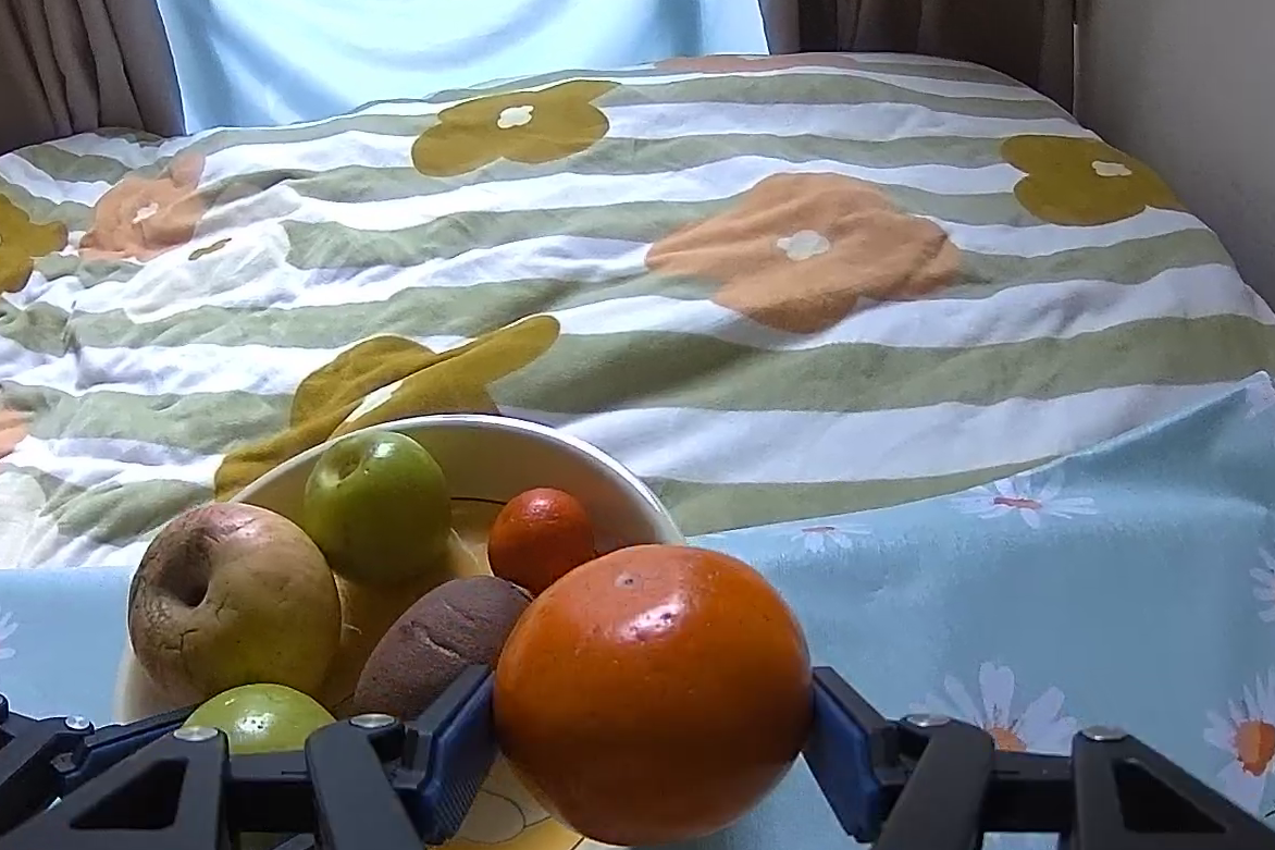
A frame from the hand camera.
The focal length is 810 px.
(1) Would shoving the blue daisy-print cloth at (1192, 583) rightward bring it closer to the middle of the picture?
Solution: No
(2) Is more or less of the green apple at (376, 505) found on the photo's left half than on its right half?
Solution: More
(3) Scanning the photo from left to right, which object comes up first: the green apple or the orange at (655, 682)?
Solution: The green apple
